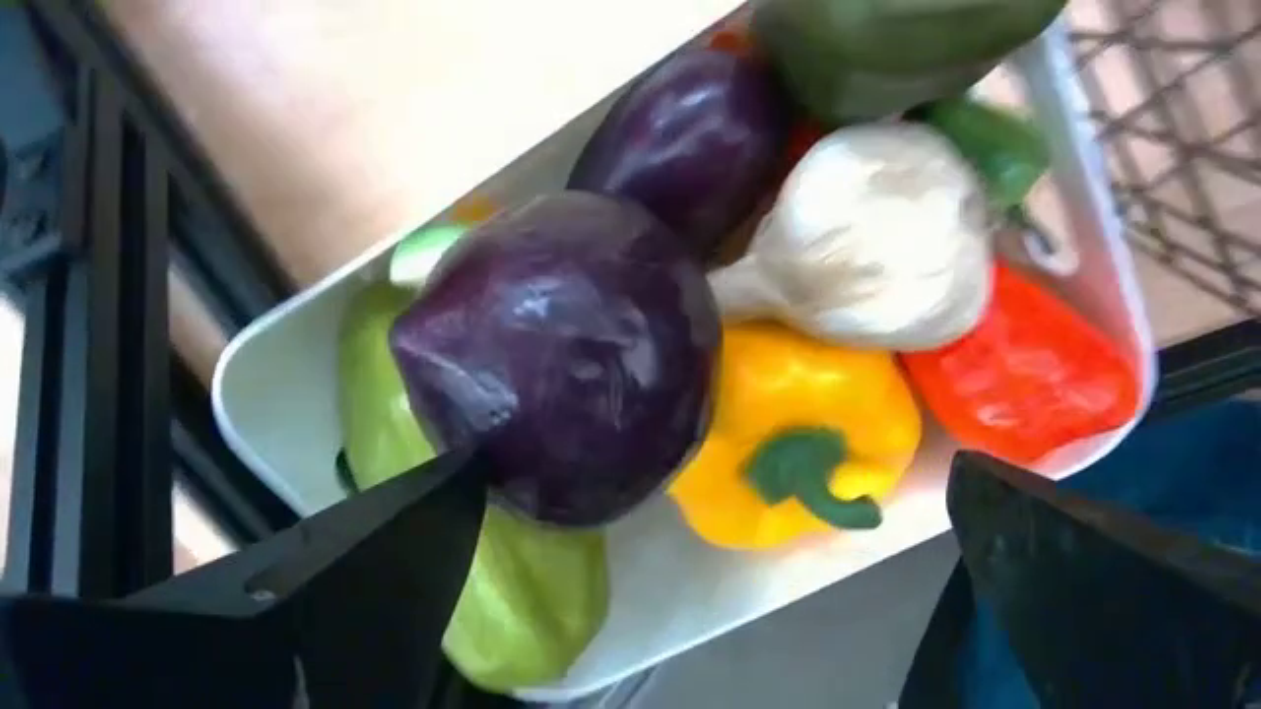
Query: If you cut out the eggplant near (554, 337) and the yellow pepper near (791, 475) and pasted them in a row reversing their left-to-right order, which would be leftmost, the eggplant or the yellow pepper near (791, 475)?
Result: the yellow pepper
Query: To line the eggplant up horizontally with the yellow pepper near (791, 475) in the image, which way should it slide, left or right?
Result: right
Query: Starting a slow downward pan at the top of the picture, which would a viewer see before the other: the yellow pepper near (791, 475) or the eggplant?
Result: the eggplant
